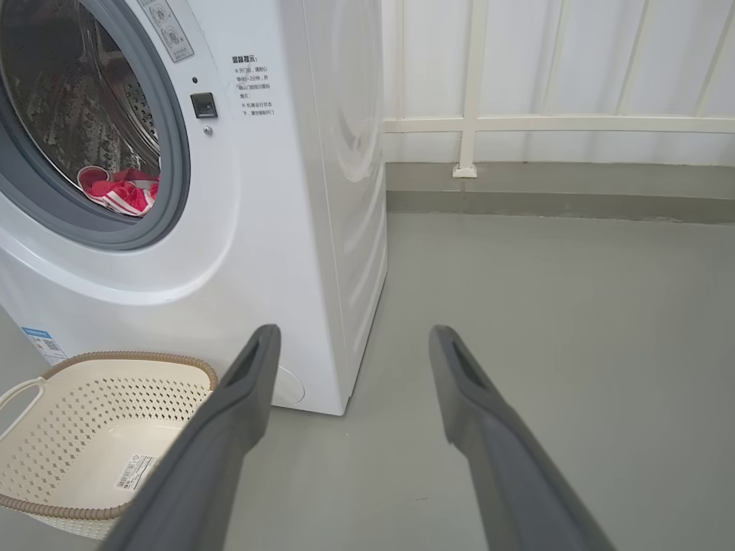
### How far is it from the white washing machine at pixel (282, 230) over to the low grey kerb at pixel (619, 190)?
around 37.7 inches

### Let me know the depth of the cream basket at pixel (83, 428).
around 21.0 inches

### Quick sanity check: the white washing machine at pixel (282, 230) more than 30 inches out from the camera? Reply YES or NO.
NO

### What distance separates the white railing at pixel (580, 122) from the camera?
around 39.3 inches

